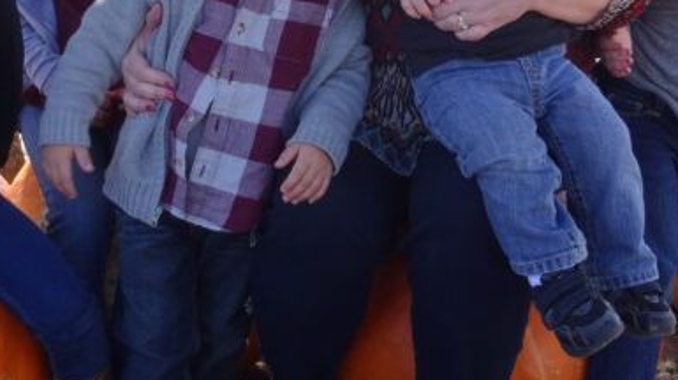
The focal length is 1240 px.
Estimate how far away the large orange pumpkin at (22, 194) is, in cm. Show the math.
Edge pixels: (19, 168), (43, 226)
Physical size ≈ 18.2 cm
Size in pixels = √((43 - 19)² + (226 - 168)²) = 63 px
Depth = focal length · physical size / size in pixels = 1240 · 18.2 / 63 = 358.2 cm
